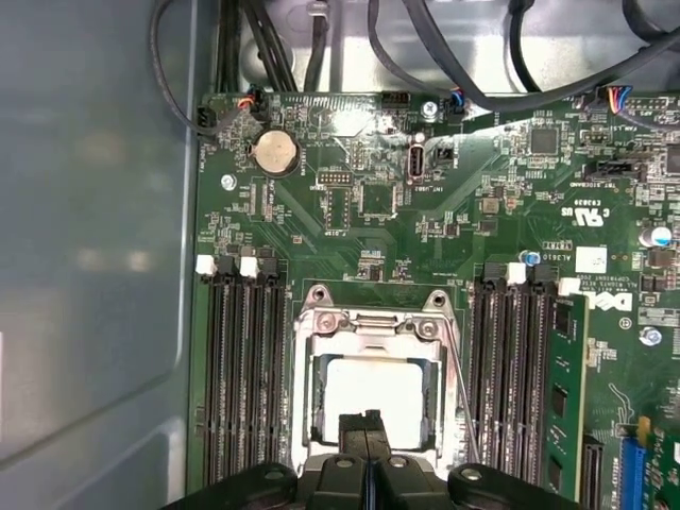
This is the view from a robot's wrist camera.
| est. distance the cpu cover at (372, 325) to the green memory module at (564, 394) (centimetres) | 8 |
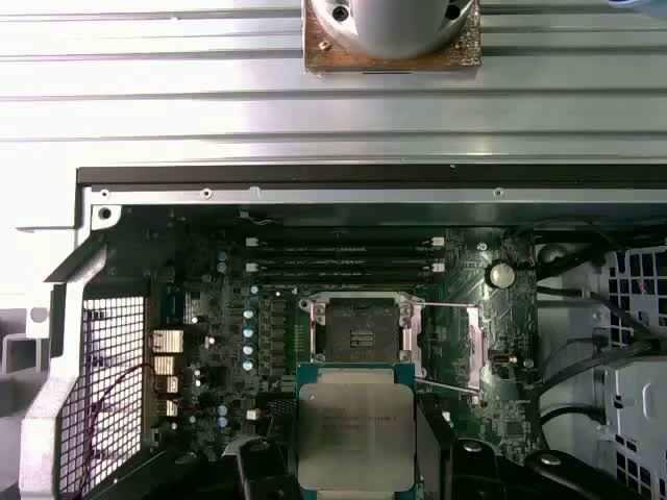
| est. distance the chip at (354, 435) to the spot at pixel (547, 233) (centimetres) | 28 |
